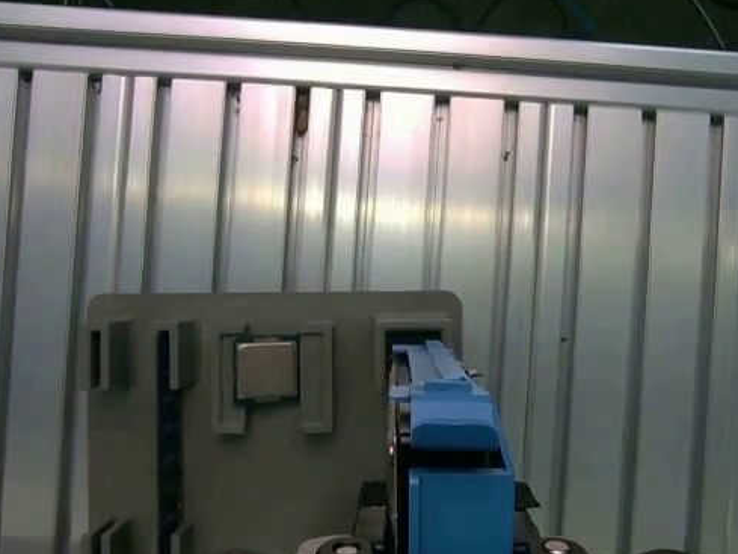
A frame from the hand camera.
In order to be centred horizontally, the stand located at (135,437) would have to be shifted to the right.
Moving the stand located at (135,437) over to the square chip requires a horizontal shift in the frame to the right.
